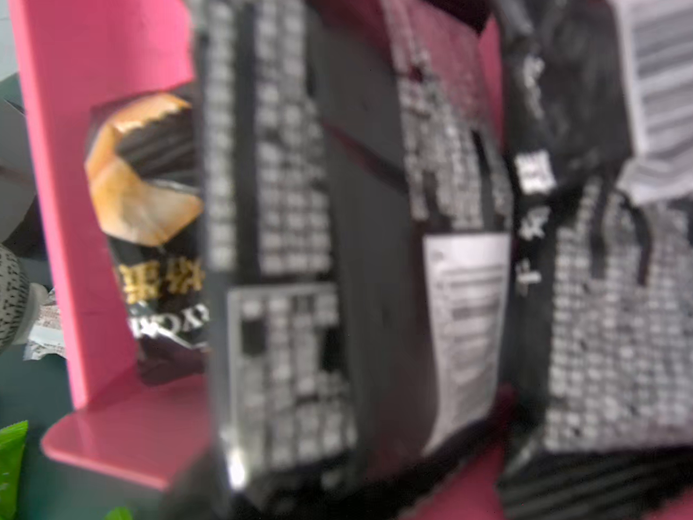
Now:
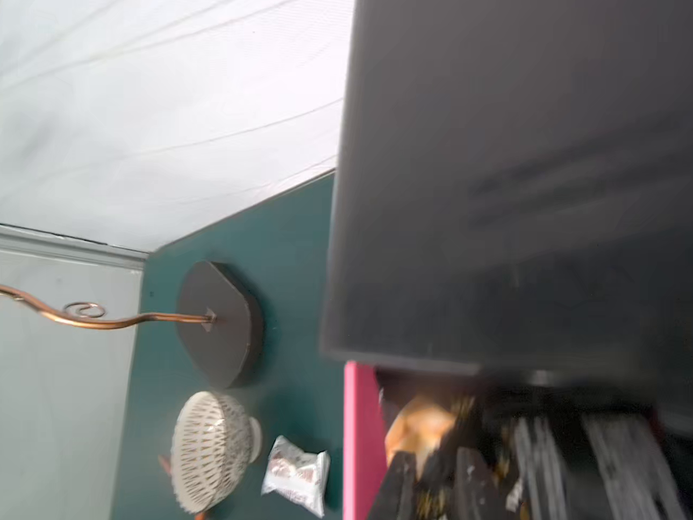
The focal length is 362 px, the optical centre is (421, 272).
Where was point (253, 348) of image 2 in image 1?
hidden
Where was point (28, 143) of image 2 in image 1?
out of view
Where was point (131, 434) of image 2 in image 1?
out of view
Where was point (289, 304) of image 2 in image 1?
hidden
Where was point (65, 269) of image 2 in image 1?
out of view
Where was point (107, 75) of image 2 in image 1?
out of view
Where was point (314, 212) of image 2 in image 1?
hidden
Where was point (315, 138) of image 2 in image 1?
out of view
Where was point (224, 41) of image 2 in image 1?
out of view
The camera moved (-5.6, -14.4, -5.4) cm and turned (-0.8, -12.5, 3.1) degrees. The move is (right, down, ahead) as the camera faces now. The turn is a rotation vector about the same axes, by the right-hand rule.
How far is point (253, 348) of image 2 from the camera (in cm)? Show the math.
In image 1: hidden, so can't triangulate
Estimated depth ≈ 45.2 cm
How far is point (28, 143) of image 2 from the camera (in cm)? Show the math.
In image 1: out of view, so can't triangulate
Estimated depth ≈ 39.9 cm
